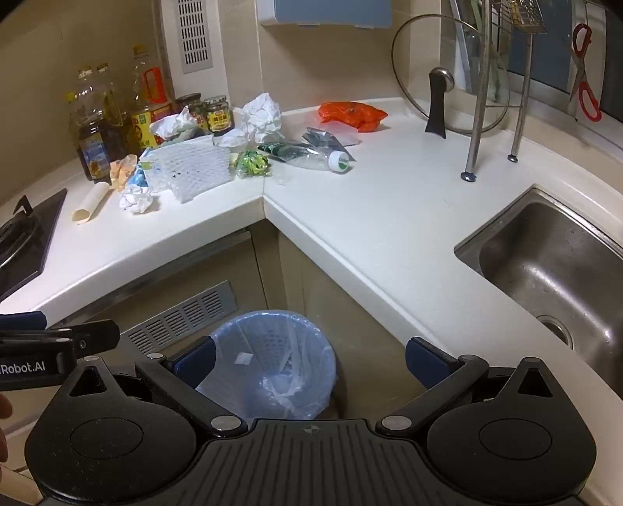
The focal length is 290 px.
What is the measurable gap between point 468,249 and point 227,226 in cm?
31.3

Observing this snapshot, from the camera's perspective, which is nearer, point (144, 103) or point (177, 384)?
point (177, 384)

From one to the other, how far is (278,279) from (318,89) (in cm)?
42.6

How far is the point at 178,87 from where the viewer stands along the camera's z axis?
0.57 metres

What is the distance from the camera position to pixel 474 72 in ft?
1.74

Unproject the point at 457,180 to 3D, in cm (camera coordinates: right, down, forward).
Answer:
(24.7, -14.3, 42.2)

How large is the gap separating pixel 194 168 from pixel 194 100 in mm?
295

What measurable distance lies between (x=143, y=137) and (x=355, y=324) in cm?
61.2

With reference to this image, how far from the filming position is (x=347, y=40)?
51.2 cm

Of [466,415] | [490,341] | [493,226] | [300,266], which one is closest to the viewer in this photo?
[466,415]

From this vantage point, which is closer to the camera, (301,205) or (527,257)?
(301,205)

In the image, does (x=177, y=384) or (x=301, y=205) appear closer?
(x=177, y=384)

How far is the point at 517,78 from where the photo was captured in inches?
17.80

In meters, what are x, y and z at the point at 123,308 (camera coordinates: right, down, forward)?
(-0.280, 0.063, 0.373)

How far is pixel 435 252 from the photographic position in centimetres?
29.6

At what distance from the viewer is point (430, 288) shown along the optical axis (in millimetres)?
259

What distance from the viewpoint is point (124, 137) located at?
0.50 metres

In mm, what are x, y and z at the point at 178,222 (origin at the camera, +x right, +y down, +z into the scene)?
(-176, -60, 365)

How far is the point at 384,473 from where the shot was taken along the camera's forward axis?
40 millimetres

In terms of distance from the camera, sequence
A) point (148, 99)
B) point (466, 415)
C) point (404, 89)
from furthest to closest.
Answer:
1. point (404, 89)
2. point (148, 99)
3. point (466, 415)

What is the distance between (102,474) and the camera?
31 millimetres

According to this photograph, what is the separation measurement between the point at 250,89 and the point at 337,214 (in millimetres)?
412

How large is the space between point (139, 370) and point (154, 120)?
2.162ft
